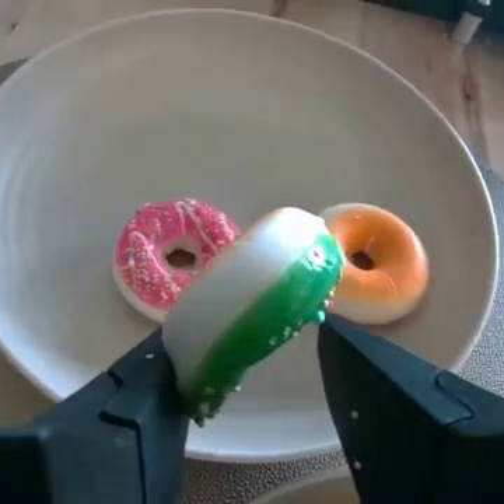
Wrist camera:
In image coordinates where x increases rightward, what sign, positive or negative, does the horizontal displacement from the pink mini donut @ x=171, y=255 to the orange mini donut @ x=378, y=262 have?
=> positive
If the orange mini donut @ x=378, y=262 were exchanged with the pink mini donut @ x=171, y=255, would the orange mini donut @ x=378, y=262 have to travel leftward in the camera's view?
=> yes
